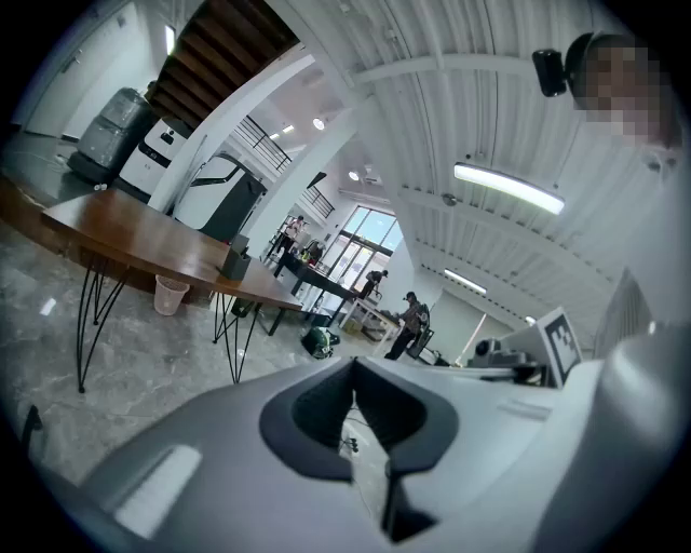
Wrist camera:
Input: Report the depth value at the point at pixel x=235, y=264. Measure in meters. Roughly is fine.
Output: 0.5
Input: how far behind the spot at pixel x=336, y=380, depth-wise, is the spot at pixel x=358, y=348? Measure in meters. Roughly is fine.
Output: 2.6
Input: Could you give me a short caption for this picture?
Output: A fisheye view past a gripper into a bright hall with wooden furniture, large white machines and several people.
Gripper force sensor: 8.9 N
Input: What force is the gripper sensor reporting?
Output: The gripper force sensor is reporting 8.9 N.
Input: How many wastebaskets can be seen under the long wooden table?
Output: There is one wastebasket under the table.
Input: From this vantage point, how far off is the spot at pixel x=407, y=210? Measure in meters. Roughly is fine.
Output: 3.0
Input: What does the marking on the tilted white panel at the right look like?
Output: It is a blocky black-and-white square pattern, like a printed visual marker.
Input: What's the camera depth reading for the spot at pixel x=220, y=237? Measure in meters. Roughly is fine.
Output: 1.4
